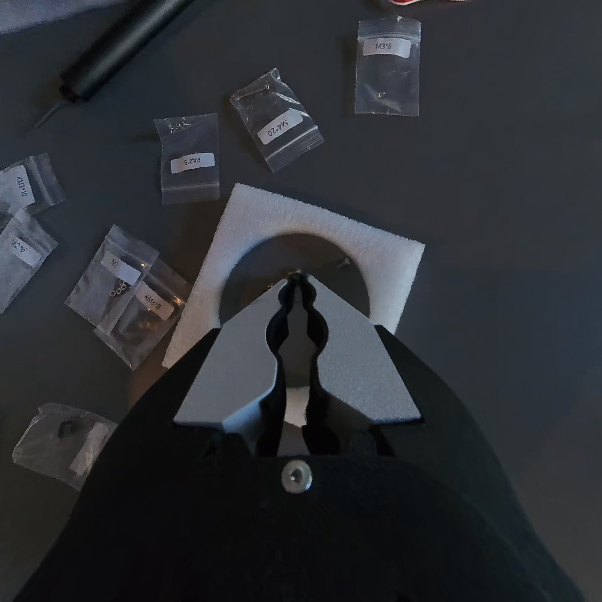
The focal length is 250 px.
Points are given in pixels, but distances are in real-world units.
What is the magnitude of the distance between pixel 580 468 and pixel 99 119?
0.363 m

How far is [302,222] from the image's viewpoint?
14.7 centimetres

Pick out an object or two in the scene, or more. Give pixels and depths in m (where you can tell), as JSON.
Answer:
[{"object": "white foam block", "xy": [293, 214], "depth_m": 0.147}, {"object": "screwdriver", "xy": [107, 55], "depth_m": 0.167}, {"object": "small screw", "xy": [295, 272]}]

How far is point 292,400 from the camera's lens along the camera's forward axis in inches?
5.46

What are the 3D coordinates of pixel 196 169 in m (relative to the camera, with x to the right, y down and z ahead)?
(-0.070, -0.087, 0.168)

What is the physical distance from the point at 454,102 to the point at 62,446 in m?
0.324

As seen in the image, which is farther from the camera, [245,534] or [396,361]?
[396,361]

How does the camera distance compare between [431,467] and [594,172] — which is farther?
[594,172]

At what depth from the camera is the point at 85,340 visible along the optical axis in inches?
6.35

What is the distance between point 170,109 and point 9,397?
216mm

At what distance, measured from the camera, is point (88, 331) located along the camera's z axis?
0.162m

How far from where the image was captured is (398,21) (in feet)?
0.534

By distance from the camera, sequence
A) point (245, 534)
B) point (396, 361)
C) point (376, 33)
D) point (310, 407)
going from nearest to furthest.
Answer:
point (245, 534)
point (396, 361)
point (310, 407)
point (376, 33)

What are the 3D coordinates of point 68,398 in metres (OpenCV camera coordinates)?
(-0.146, 0.061, 0.158)

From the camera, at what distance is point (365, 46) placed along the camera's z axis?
16.5 centimetres

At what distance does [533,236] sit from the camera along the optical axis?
0.147 meters

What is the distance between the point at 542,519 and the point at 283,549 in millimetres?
175

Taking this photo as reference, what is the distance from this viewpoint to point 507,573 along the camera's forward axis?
3.9 cm
